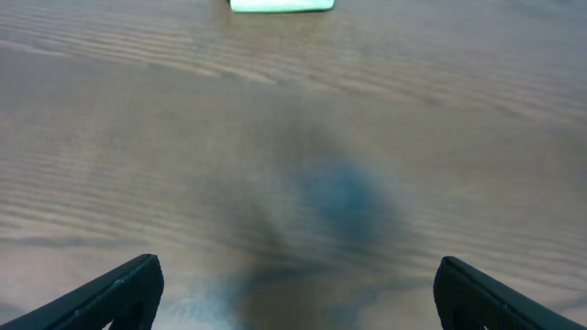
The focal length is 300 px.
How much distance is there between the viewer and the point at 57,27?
332 mm

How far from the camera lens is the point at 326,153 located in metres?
0.28

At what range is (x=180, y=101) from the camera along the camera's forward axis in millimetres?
295

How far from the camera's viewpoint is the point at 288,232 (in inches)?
9.41

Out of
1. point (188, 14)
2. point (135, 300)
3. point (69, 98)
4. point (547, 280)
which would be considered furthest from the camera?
point (188, 14)

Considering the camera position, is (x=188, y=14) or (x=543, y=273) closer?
(x=543, y=273)

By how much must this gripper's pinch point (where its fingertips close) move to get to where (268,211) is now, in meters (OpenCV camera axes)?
(-0.021, 0.004, 0.151)

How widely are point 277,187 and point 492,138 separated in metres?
0.23

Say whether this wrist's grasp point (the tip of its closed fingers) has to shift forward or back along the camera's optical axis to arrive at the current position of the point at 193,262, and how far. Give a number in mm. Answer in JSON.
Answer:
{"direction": "forward", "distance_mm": 127}

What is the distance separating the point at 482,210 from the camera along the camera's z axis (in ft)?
0.86

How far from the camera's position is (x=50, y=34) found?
326mm

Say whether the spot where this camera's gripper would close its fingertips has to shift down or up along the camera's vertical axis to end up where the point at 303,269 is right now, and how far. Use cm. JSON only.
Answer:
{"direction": "down", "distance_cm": 4.6}

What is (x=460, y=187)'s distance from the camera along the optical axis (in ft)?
0.90

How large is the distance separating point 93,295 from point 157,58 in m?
0.31

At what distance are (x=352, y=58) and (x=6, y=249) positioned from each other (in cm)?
35.9

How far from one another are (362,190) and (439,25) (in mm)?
279

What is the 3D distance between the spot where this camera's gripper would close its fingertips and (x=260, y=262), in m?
0.14

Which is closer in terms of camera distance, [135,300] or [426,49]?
[135,300]

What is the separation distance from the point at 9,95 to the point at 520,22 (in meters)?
0.62

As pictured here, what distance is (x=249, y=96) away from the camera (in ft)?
1.00

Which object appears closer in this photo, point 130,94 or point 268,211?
point 268,211

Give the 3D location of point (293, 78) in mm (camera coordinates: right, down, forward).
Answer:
(-2, -94, 322)

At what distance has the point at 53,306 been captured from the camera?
0.06 metres

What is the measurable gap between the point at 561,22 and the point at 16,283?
0.67 m

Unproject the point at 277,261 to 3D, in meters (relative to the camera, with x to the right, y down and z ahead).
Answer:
(-0.014, 0.073, 0.227)

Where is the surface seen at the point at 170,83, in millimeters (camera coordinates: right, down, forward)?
(-129, -84, 305)

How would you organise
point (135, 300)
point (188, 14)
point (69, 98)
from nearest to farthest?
point (135, 300)
point (69, 98)
point (188, 14)
